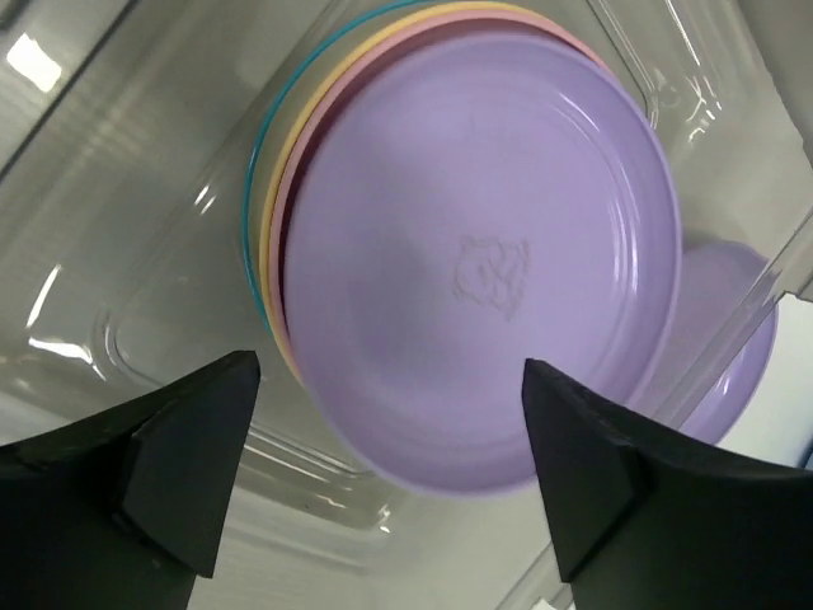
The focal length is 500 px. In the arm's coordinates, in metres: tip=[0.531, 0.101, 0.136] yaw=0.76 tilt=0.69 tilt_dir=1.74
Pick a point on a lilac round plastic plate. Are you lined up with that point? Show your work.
Lilac round plastic plate: at (483, 254)
Going straight down, the gripper lands at: (334, 313)
Offset right in the picture ≈ 0.069 m
Offset up in the picture ≈ 0.017 m
Picture right, in the arm's axes = (cos(yaw), sin(yaw)) = (cos(0.76), sin(0.76)) = (0.725, 0.689)
Picture up, in the arm's axes = (-sin(yaw), cos(yaw)) = (-0.689, 0.725)
Move = offset right × picture right + offset up × picture up = 0.069 × (0.725, 0.689) + 0.017 × (-0.689, 0.725) = (0.038, 0.060) m
New position = tip + move = (0.531, 0.101) + (0.038, 0.060) = (0.569, 0.161) m
Length of the move = √(0.038² + 0.060²) = 0.071 m
Lined up (within 0.02 m)? 0.071 ≥ 0.02, so no
